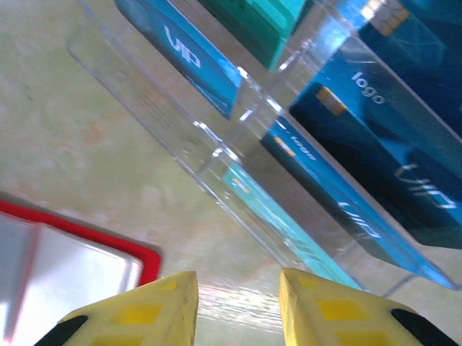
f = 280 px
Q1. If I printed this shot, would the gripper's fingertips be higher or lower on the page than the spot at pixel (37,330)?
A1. higher

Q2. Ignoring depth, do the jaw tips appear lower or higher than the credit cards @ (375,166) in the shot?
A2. lower

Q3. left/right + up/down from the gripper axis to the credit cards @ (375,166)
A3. right: 5.3 cm, up: 3.0 cm

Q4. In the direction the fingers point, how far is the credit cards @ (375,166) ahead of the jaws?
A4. 2.9 cm

